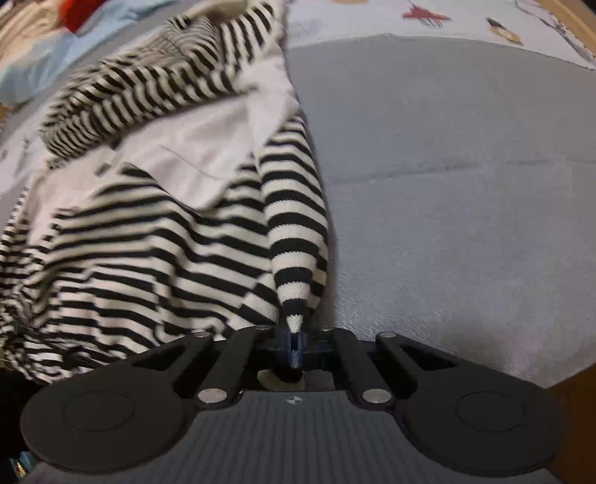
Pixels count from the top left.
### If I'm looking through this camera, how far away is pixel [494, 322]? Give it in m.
0.145m

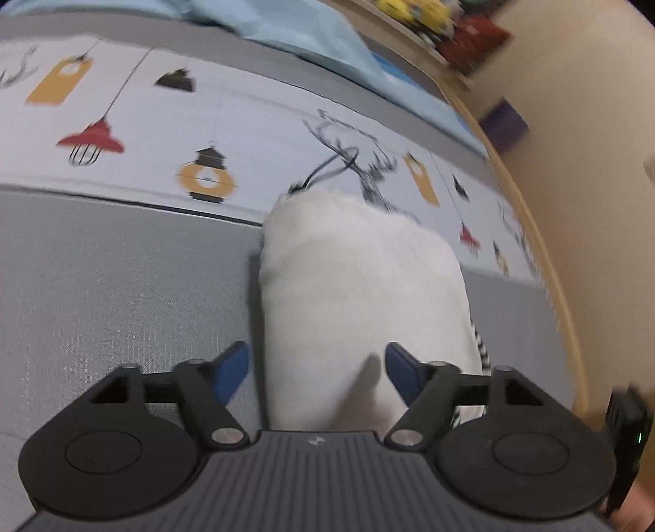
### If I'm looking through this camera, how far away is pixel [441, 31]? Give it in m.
1.009m

